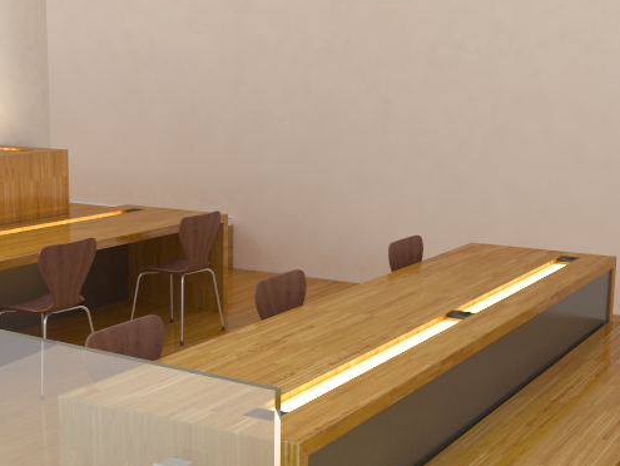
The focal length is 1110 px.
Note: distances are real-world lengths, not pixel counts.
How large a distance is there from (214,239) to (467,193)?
1733 millimetres

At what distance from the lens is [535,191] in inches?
279

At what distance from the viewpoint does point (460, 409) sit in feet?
12.2

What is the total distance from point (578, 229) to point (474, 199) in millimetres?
713

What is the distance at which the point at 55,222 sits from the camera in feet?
20.7

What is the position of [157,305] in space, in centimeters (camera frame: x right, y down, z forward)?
(-96, 45, 698)

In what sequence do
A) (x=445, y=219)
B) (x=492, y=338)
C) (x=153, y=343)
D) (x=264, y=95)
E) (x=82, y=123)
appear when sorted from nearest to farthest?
1. (x=153, y=343)
2. (x=492, y=338)
3. (x=445, y=219)
4. (x=264, y=95)
5. (x=82, y=123)

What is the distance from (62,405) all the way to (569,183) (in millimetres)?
4661

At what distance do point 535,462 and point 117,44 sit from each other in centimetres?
591

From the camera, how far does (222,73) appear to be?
8105mm

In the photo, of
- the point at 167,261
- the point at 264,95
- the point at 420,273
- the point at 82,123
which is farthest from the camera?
the point at 82,123

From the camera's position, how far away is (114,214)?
6.76 meters

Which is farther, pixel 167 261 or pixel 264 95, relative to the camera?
pixel 264 95

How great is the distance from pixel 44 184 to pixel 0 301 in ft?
2.45

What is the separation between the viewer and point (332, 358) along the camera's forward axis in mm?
3489

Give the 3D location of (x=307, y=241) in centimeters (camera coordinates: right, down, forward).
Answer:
(-2, 6, 794)

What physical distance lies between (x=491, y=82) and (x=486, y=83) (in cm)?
3

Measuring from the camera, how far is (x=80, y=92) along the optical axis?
8759mm

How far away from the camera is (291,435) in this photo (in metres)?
2.76

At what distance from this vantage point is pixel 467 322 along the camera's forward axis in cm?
401

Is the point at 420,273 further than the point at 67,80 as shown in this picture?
No

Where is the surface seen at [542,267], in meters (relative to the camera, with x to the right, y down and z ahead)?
(1.09, 0.16, 5.20)

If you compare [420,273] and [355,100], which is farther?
[355,100]
